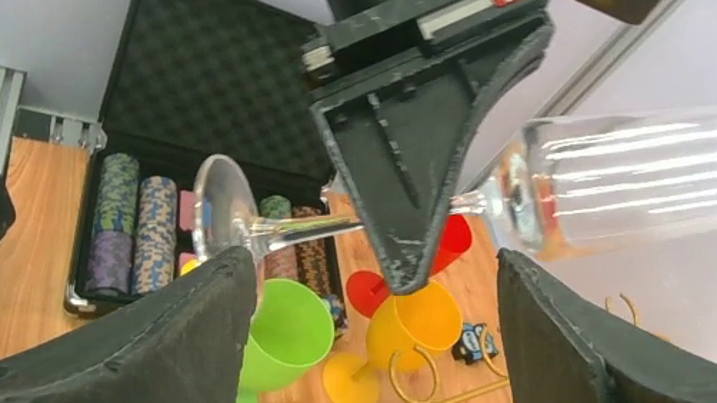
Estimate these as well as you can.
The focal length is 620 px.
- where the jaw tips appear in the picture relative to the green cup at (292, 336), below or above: Above.
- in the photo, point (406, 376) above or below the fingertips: Below.
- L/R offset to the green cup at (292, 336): 0.096 m to the left.
